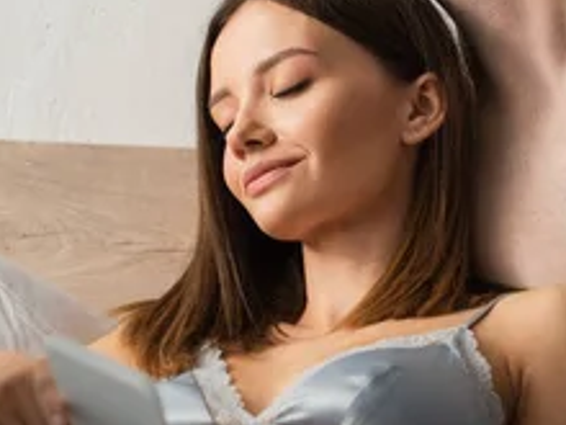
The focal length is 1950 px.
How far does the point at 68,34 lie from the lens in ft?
6.28

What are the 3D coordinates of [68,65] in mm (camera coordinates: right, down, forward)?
(-208, -143, 1913)

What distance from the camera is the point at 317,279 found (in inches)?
64.8

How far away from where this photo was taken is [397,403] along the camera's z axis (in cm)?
137

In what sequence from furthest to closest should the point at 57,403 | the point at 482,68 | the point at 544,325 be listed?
the point at 482,68 > the point at 544,325 > the point at 57,403

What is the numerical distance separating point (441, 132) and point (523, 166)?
0.25 feet

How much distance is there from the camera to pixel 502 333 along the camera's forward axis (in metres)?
1.46

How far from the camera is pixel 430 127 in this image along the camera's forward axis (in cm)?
164

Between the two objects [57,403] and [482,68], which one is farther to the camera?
[482,68]

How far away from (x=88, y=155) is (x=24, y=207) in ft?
0.25

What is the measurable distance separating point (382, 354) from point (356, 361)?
0.02 m

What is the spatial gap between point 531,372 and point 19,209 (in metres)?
0.61

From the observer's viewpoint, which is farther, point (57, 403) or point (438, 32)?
point (438, 32)

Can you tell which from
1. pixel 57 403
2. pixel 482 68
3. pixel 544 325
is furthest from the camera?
pixel 482 68

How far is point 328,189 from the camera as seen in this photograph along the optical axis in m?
1.59

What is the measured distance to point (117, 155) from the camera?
1.87 m

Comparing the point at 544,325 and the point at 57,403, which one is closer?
the point at 57,403

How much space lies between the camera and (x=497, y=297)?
154 cm

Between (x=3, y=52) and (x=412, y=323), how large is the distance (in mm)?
597

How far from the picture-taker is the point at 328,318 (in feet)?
5.31

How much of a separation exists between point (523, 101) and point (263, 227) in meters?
0.26

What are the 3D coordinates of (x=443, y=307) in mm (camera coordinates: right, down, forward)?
(128, 76, 1553)

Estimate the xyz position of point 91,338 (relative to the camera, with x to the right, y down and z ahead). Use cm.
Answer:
(-17, 11, 175)
